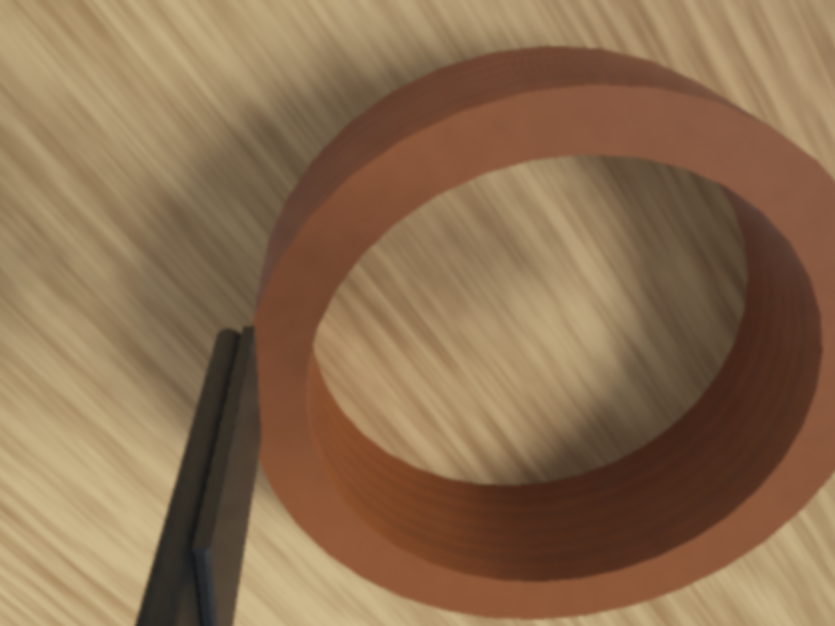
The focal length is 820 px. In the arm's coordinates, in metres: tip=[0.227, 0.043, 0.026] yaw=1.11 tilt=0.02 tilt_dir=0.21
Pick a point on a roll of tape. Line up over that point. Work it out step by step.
Roll of tape: at (629, 501)
Spot straight below the gripper: (502, 250)
Gap right in the picture ≈ 0.024 m
Gap up in the picture ≈ -0.046 m
Picture right, in the arm's axes = (cos(yaw), sin(yaw)) = (cos(1.11), sin(1.11)) = (0.445, 0.896)
Picture up, in the arm's axes = (-sin(yaw), cos(yaw)) = (-0.896, 0.445)
Move = gap right × picture right + gap up × picture up = 0.024 × (0.445, 0.896) + (-0.046) × (-0.896, 0.445) = (0.052, 0.001) m
Goal = tip + move = (0.227, 0.043) + (0.052, 0.001) = (0.279, 0.044) m
Length of the move = √(0.052² + 0.001²) = 0.052 m
Lined up to begin with (within 0.02 m)? 0.052 ≥ 0.02, so no
